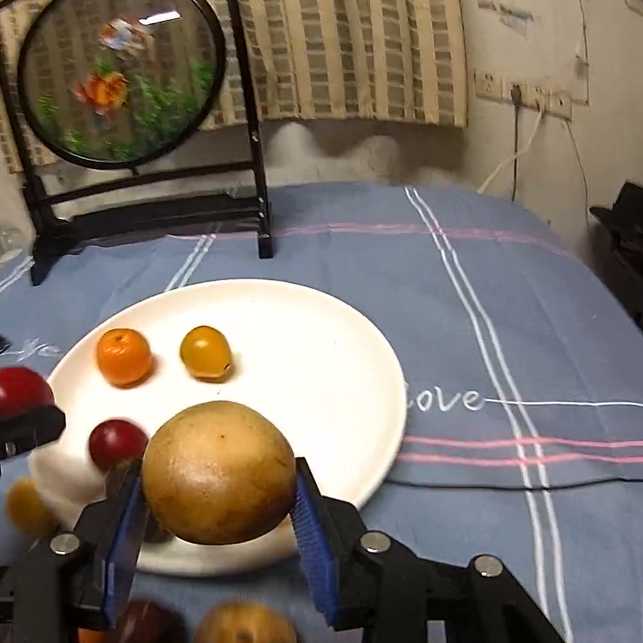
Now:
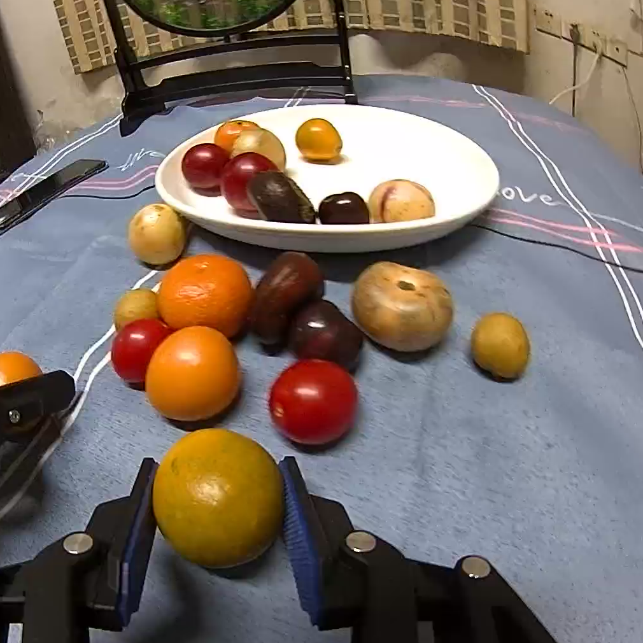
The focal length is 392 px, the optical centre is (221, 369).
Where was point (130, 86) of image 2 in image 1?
[40, 224]
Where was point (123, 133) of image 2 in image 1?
[34, 281]
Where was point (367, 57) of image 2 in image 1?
[298, 147]
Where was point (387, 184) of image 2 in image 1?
hidden
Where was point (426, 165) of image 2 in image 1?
[329, 374]
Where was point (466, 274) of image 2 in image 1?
hidden
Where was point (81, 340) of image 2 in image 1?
out of view
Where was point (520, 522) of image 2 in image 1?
out of view
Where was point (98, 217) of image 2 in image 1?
out of view
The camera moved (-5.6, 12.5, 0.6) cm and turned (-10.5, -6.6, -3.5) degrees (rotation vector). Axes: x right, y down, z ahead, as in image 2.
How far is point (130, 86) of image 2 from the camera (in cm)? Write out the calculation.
Match in image 1: (40, 224)
Lens distortion: too large to triangulate
Estimated depth ≈ 50.3 cm
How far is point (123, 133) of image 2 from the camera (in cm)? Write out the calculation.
Match in image 1: (34, 281)
Lens distortion: too large to triangulate
Estimated depth ≈ 51.3 cm
